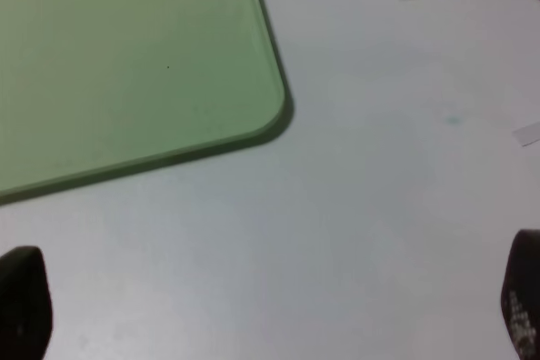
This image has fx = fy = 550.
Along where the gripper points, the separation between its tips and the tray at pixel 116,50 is 34.5 cm.
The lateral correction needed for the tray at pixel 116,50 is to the left.
